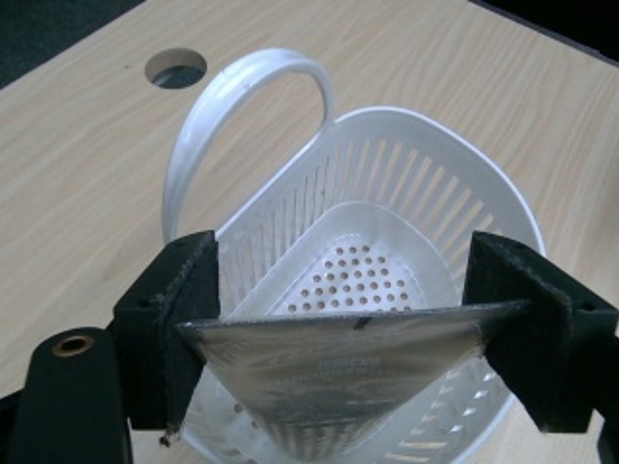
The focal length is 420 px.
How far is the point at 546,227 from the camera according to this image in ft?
0.95

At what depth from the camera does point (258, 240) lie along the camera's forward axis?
18.6 centimetres

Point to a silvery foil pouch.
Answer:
(335, 372)

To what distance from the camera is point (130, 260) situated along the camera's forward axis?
257 millimetres

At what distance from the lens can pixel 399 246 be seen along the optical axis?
0.26 metres

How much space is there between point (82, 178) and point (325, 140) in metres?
0.19

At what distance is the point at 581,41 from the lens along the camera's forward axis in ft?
4.03

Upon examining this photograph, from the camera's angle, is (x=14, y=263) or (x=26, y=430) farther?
(x=14, y=263)

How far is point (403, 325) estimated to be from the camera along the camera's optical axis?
69 millimetres

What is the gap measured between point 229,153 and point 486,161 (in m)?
0.18

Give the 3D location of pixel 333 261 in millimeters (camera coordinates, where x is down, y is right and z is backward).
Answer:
(19, 15, -261)

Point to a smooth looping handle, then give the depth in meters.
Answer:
(225, 107), 0.114 meters

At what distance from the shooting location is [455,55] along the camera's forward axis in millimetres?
372

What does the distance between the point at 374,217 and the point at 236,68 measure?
154mm

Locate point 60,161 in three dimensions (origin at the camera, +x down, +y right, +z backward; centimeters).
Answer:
(-4.9, -17.3, -28.9)

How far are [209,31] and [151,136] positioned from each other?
0.12 metres

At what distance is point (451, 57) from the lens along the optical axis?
0.37 m

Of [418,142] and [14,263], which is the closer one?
[418,142]

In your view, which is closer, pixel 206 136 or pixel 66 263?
pixel 206 136

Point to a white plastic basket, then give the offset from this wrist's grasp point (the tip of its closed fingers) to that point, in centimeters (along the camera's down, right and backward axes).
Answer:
(422, 182), offset (-3.3, 4.9, -10.2)
